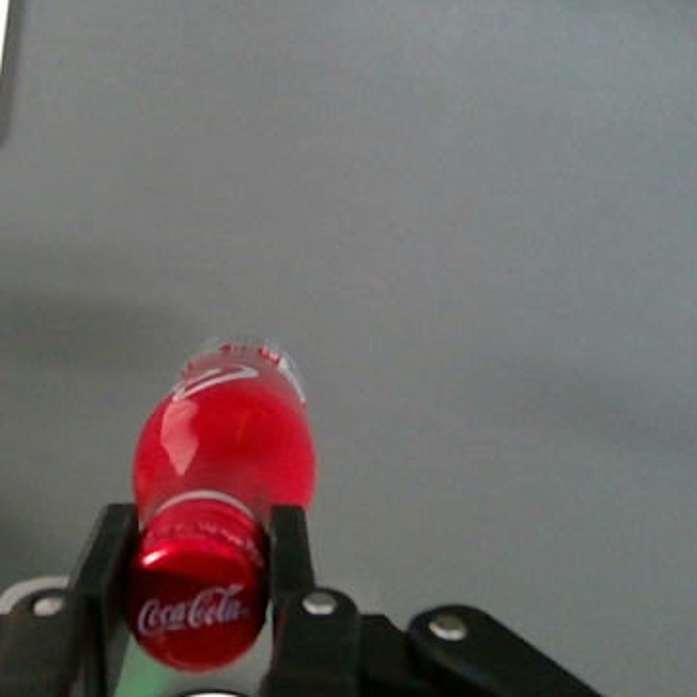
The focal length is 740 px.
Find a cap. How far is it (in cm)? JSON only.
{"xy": [195, 609], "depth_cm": 13.0}
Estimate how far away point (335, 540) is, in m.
0.657
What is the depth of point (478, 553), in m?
0.656
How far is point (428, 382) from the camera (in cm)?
61.2
